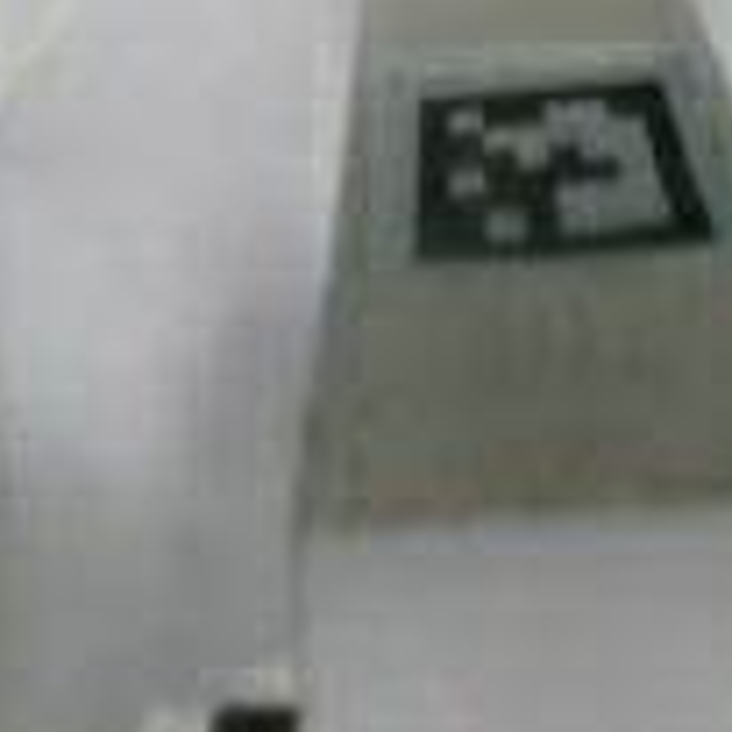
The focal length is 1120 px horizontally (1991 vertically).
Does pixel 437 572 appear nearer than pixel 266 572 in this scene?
Yes

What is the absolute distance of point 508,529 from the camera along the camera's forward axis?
2.47 inches

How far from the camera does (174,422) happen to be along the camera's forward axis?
0.511 ft

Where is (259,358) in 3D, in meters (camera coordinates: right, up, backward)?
(-0.014, 0.001, -0.153)

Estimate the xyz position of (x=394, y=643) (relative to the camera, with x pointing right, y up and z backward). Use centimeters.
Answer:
(0.2, -0.9, -6.5)

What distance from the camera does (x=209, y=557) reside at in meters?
0.160

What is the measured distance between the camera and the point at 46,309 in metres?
0.153

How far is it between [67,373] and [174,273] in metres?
0.016

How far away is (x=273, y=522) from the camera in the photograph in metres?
0.158

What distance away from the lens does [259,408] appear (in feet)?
0.506

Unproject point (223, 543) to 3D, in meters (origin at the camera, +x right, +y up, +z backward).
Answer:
(-0.019, -0.014, -0.159)

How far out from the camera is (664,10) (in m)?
0.101

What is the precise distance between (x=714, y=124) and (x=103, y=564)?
0.101m

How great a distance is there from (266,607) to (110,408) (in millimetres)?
26

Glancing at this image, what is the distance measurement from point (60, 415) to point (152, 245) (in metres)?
0.019

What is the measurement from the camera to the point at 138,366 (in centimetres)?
15.4

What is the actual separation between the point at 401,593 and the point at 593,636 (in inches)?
0.44

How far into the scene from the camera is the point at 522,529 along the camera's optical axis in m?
0.063

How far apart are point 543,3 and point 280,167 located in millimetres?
50
